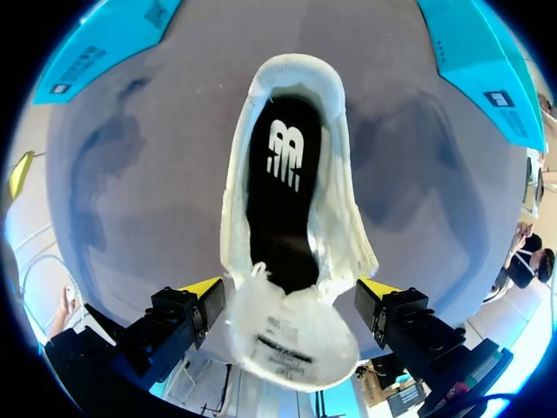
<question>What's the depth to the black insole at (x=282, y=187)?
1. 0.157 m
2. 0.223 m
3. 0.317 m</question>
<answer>1</answer>
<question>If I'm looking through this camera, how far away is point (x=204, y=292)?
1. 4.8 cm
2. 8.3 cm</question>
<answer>2</answer>
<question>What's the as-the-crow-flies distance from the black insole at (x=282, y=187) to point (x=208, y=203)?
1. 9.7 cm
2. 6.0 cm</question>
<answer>1</answer>
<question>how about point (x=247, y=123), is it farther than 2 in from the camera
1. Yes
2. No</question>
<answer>1</answer>
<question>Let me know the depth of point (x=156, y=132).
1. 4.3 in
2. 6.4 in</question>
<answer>2</answer>
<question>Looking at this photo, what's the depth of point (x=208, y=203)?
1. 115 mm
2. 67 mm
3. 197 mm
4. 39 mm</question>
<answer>3</answer>
